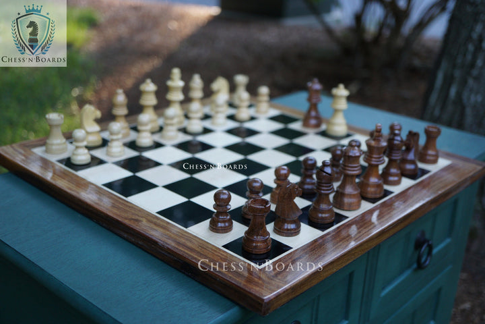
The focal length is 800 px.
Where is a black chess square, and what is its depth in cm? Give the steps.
Position in the image: (258, 258)
Opposite edges: (222, 246), (290, 249)
Apparent span = √((290 − 222)² + (249 − 246)²) = 68 px
True span ≈ 7.2 cm
Distance = focal length × true span / apparent span = 800 × 7.2 / 68 = 84.7 cm
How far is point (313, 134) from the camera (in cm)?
115.8
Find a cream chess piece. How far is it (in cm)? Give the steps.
Position in the image: (149, 103)
Opposite edges: (146, 79), (153, 132)
Apparent span = √((153 − 146)² + (132 − 79)²) = 53 px
True span ≈ 7.7 cm
Distance = focal length × true span / apparent span = 800 × 7.7 / 53 = 116.2 cm
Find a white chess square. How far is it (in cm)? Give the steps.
Position in the image: (218, 236)
Opposite edges: (188, 229), (243, 233)
Apparent span = √((243 − 188)² + (233 − 229)²) = 55 px
True span ≈ 6.0 cm
Distance = focal length × true span / apparent span = 800 × 6.0 / 55 = 87.3 cm
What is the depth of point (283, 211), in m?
0.866
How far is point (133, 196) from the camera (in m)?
0.938
